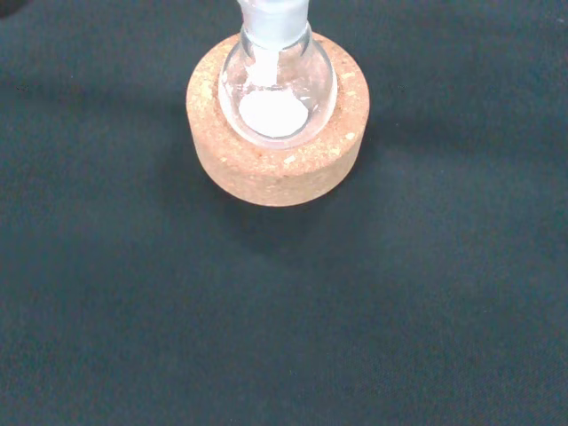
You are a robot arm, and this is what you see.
Q1. If I'm looking through this camera, how far away is the point at (392, 334)?
A1. 219 mm.

Q2. For this image, is the point at (529, 265) less than 160 mm away from the camera? Return a boolean.
A2. False

Q3. From where the camera stands, is the small round-bottom flask located at (276, 88) or the point at (366, 159) closer?
A3. The small round-bottom flask located at (276, 88), it seems.

Q4. What's the z-distance of the point at (531, 329) from the camera?
A4. Close to 221 mm.

Q5. i need the depth for the point at (385, 410)
A5. I'd say 207 mm.

